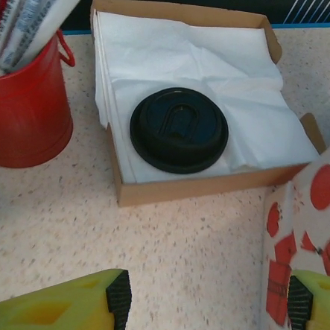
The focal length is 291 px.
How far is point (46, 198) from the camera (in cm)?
25.6
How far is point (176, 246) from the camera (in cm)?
27.2
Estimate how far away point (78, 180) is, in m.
0.27
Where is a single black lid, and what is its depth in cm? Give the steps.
Pixel: (178, 129)
Edges: (129, 130), (228, 130)
Span in the image = 228 - 129 = 99 px
Actual span: about 8.9 cm
Depth = focal length * actual span / span in the image = 291 * 8.9 / 99 = 26.2 cm
